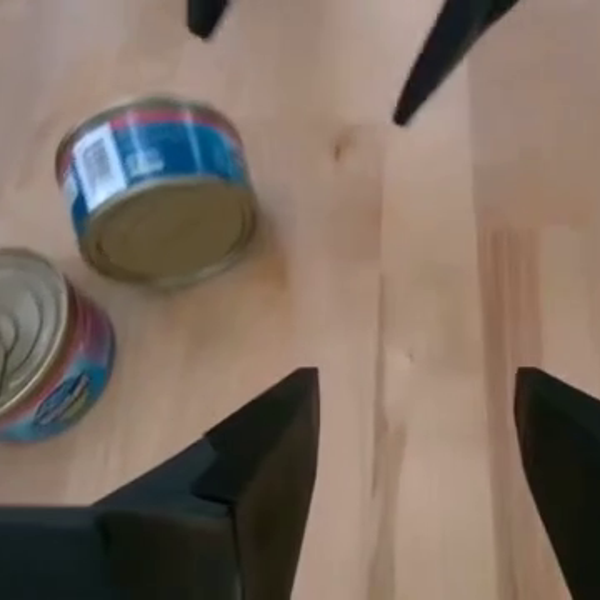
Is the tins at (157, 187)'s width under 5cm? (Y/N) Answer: N
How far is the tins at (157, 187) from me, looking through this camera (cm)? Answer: Approximately 21.1cm.
